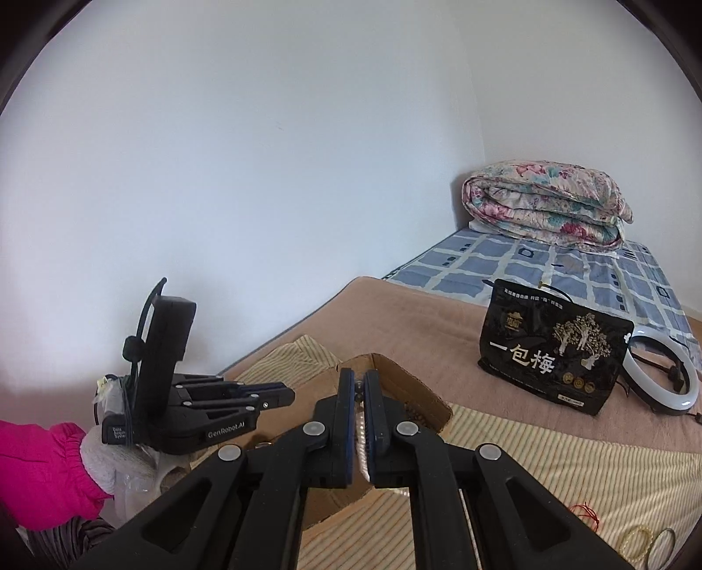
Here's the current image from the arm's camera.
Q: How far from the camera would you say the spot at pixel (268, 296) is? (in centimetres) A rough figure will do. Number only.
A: 56
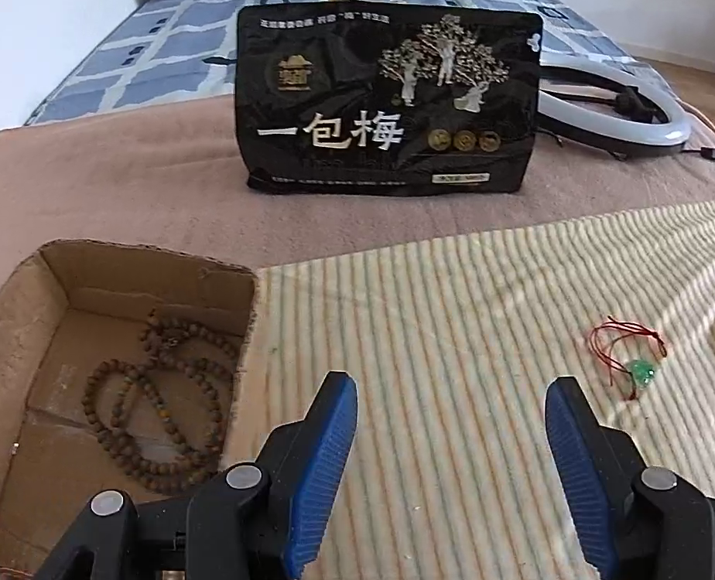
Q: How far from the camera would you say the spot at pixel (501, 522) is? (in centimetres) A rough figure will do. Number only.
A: 21
